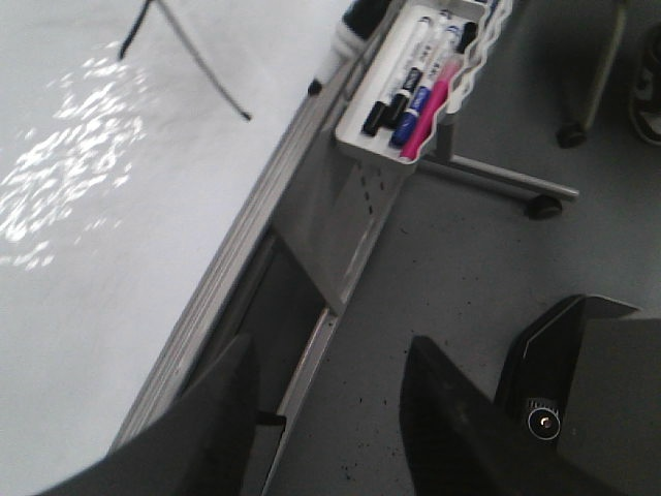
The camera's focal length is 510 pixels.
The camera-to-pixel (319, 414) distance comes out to 103.0 cm.
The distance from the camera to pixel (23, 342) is 23.5 cm.
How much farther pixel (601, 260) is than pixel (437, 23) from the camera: 54.4 cm.
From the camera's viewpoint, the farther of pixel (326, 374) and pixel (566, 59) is pixel (566, 59).
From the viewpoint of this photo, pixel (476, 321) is 105.6 cm away.
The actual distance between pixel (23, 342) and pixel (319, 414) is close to 86.7 cm.
